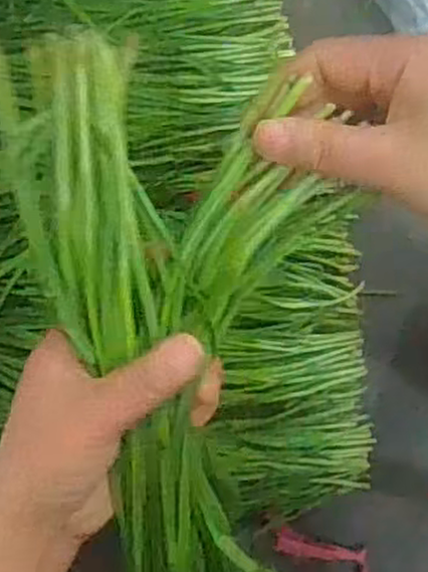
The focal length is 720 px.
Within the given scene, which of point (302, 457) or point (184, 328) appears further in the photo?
point (302, 457)

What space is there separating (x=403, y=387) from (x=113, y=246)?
58.4cm

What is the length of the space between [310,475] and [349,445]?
50mm

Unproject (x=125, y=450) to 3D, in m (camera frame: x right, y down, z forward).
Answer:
(-0.037, 0.068, 0.322)

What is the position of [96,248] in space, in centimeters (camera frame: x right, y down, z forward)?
(-4.6, -1.5, 29.0)

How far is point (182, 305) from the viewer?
314 millimetres

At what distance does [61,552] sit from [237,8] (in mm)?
561

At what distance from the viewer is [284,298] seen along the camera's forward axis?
0.702m

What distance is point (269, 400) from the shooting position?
69.3cm

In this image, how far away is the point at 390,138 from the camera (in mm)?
263

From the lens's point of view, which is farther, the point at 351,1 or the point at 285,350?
the point at 351,1

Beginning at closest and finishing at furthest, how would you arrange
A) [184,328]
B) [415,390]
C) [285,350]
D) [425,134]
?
[425,134], [184,328], [285,350], [415,390]

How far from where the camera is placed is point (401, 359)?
31.46 inches

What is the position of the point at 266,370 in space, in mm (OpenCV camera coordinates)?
(50, 76, 693)

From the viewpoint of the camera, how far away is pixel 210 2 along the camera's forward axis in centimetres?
71.6

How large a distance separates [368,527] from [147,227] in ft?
2.124

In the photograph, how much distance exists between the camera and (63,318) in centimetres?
30.8

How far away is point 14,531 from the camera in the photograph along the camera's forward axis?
317mm

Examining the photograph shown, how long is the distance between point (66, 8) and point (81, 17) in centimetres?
2.8

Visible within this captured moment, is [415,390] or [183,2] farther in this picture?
[415,390]

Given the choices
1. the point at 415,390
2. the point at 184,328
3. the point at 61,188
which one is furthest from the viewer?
the point at 415,390

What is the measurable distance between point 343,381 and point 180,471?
415mm

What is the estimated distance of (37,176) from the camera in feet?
0.946
